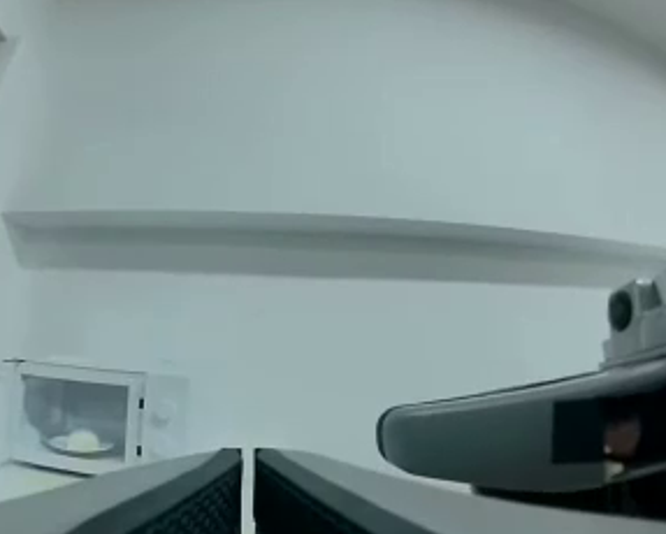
> I'd like to know how much farther the spot at <497, 114> is than the spot at <105, 105> from where the camera is.
0.342 meters
> I'd like to know how much farther the spot at <541, 100> is than the spot at <381, 219> from where the camera is.
0.362 meters
> Distance from the spot at <497, 114> to the spot at <77, 221>?
1.626 meters
> Distance of the spot at <404, 277> from the lens?
1.212 meters
> Distance between the spot at <381, 219> and the spot at <105, 105> please
1.027 meters
> Where along the depth axis is the spot at <446, 379>, counting from the camera?
1.145 meters
> I'd like the distance from the camera to the spot at <77, 221>.
0.961 meters
> Please determine how far apart the spot at <541, 100> and the spot at <404, 277> are.
1.084 meters
